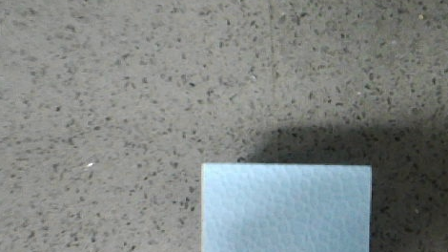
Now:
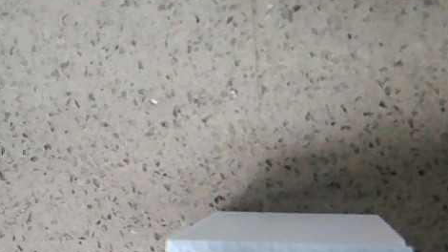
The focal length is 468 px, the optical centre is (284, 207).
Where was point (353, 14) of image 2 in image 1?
[345, 19]
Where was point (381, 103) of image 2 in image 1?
[366, 86]
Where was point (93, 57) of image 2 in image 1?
[148, 51]
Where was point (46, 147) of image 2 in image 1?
[107, 119]
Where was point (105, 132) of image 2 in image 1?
[154, 107]
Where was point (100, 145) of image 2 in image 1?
[150, 117]
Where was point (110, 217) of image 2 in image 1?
[155, 174]
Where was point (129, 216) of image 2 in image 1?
[170, 173]
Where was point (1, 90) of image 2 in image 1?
[74, 75]
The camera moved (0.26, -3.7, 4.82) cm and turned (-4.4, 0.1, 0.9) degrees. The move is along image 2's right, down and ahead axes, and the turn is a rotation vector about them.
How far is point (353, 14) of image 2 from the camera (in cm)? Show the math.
In image 1: (345, 19)
Lens distortion: small
Corrected for the turn = (345, 19) rotated by (4.4, -0.1, -0.9) degrees = (343, -25)
Parallax in y = -25 - 14 = -39 px
Pixels from centre = -25 - 207 = -232 px
Depth = (focal length * move down - pixels from centre * move ahead) / parallax = (468 * (-3.7) - (-232) * 4.82) / (-39) = (-1731.6 - (-1118.24)) / (-39) = -613.36 / (-39) = 15.7 cm
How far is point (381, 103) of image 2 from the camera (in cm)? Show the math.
In image 1: (366, 86)
Lens distortion: small
Corrected for the turn = (366, 86) rotated by (4.4, -0.1, -0.9) degrees = (365, 46)
Parallax in y = 46 - 103 = -57 px
Pixels from centre = 46 - 207 = -161 px
Depth = (focal length * move down - pixels from centre * move ahead) / parallax = (468 * (-3.7) - (-161) * 4.82) / (-57) = (-1731.6 - (-776.02)) / (-57) = -955.58 / (-57) = 16.8 cm
